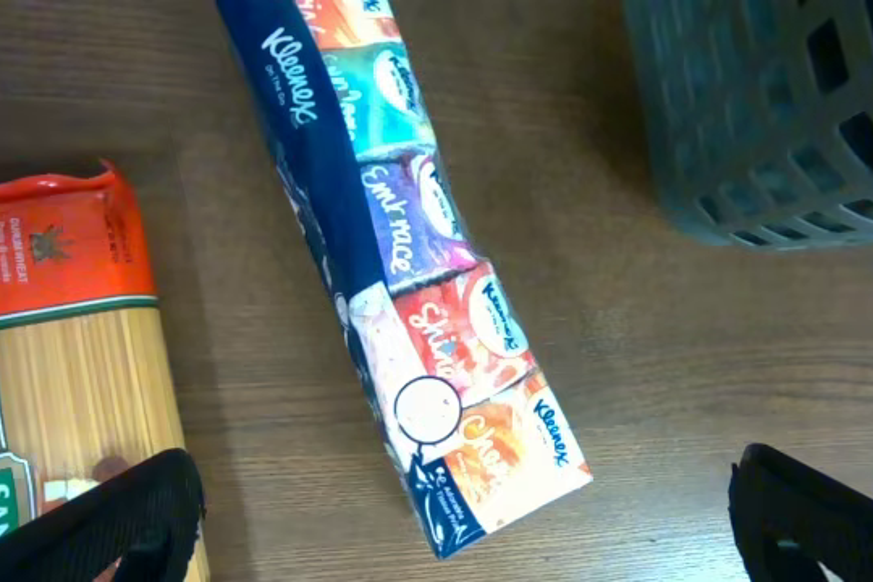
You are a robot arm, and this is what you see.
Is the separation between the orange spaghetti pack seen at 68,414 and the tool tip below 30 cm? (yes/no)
Yes
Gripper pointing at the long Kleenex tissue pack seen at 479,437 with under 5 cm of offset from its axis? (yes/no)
No
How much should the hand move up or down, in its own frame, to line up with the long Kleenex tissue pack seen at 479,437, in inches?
down: 2.9
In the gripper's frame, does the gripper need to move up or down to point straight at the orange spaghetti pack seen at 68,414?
down
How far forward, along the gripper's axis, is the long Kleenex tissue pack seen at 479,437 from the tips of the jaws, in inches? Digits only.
3.7
